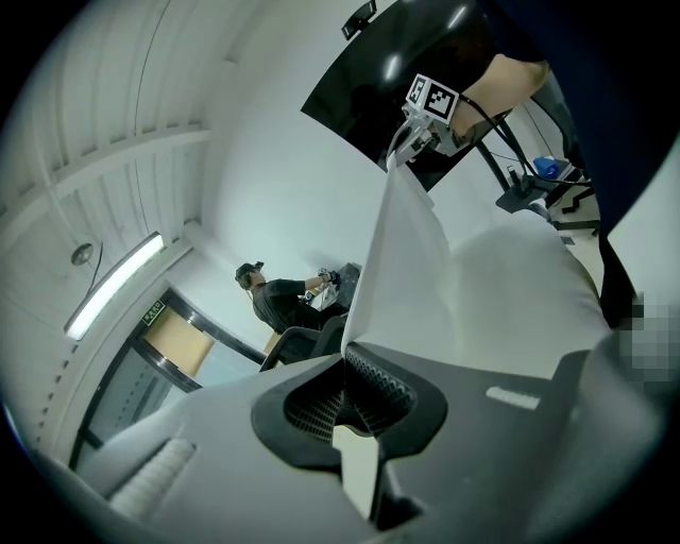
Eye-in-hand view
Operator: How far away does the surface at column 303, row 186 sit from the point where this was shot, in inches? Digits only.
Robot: 48.4
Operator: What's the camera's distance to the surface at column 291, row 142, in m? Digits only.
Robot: 1.016
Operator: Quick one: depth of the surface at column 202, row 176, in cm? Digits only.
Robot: 133.0
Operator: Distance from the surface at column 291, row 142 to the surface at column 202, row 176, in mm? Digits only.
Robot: 1239
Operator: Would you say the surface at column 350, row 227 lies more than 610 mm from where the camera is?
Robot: yes
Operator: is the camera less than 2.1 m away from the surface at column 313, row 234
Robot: yes
